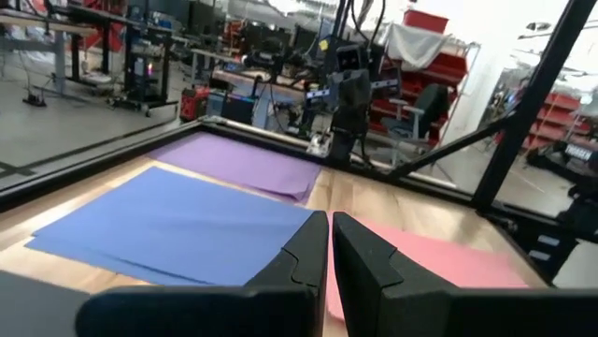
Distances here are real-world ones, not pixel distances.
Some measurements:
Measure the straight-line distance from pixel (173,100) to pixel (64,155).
~2.00 meters
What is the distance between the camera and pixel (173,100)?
~4.20 meters
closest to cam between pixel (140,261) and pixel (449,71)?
Pixel (140,261)
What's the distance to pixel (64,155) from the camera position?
~2.39 meters
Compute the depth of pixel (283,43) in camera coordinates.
~2.40 meters
